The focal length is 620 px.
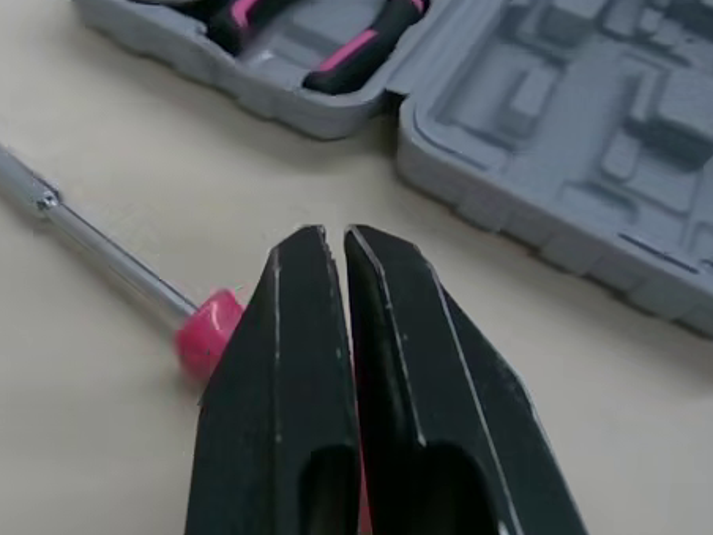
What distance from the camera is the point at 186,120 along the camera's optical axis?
0.636 ft

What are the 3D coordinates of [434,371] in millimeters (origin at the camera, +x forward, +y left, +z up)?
(63, -8, -10)

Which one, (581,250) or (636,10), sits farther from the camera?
(636,10)

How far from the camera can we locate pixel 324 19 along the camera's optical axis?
0.225 m

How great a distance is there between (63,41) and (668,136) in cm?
20.7

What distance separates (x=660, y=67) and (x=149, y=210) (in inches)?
7.37

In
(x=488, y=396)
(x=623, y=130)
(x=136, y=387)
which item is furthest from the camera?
(x=623, y=130)

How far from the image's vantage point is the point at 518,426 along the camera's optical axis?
0.200 ft

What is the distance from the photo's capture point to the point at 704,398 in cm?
15.6

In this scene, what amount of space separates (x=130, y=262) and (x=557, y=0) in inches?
7.21

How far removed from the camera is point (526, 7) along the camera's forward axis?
22.7 centimetres

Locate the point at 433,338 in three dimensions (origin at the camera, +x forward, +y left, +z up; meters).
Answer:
(0.066, -0.008, -0.007)

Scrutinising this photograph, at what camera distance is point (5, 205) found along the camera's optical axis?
17.0 cm

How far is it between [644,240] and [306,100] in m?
0.105

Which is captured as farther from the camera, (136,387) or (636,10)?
(636,10)

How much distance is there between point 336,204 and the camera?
17.8cm

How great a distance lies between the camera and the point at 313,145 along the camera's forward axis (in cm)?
19.2

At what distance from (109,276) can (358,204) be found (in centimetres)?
7.2

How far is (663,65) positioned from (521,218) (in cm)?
10.6

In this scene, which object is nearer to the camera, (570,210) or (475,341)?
(475,341)

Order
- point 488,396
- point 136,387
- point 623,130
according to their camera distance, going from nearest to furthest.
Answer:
point 488,396, point 136,387, point 623,130

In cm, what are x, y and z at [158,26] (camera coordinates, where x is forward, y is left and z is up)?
(20.8, 6.9, 8.4)

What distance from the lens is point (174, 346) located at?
0.496 feet
